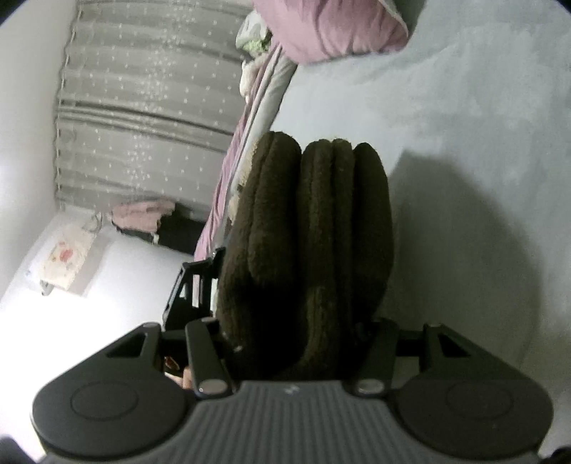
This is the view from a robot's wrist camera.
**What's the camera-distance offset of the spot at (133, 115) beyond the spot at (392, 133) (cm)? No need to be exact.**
169

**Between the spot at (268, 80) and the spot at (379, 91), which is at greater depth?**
spot at (268, 80)

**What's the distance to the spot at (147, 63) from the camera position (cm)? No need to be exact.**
171

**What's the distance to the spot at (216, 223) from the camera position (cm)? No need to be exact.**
130

